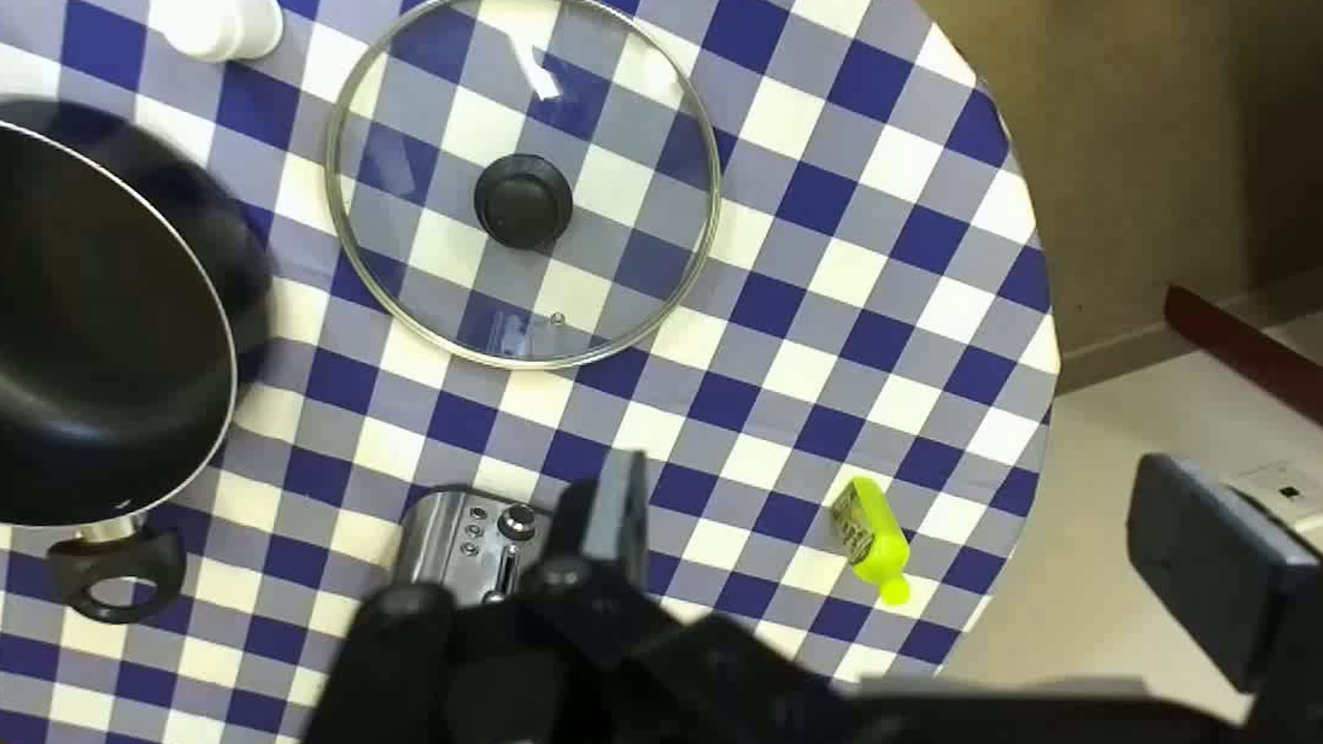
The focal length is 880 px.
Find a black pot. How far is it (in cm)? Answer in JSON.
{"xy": [109, 277], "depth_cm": 57.4}
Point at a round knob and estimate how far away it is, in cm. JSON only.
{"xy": [521, 199], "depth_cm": 52.7}
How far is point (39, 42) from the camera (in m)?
0.518
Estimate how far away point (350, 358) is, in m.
0.616
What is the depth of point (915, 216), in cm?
60.0
